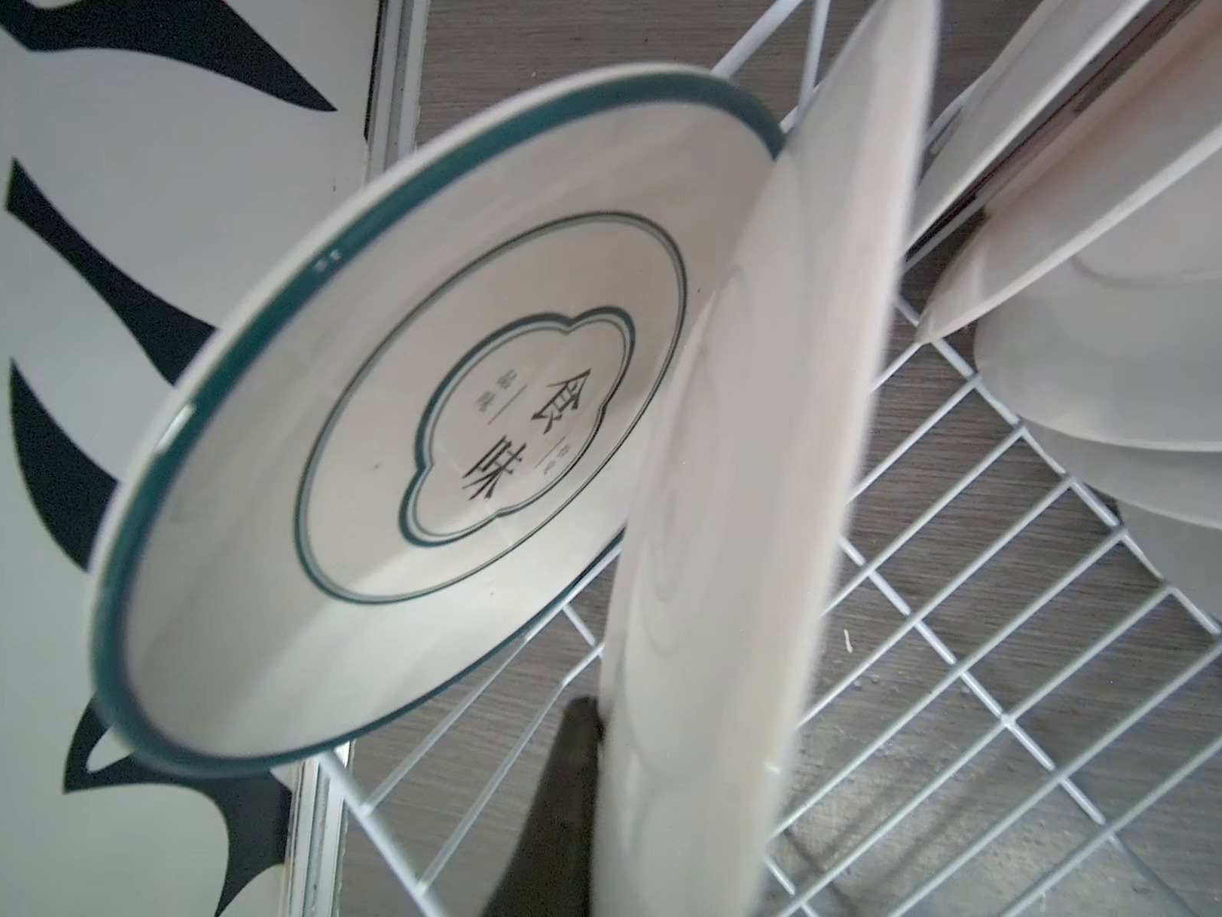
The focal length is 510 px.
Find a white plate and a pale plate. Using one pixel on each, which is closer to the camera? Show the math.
White plate: at (376, 488), depth: about 11.1 cm
Pale plate: at (1191, 482), depth: about 13.2 cm
Comparison: 11.1 < 13.2
Closer: white plate
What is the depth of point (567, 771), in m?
0.08
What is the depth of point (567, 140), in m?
0.08
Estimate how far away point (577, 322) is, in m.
0.12
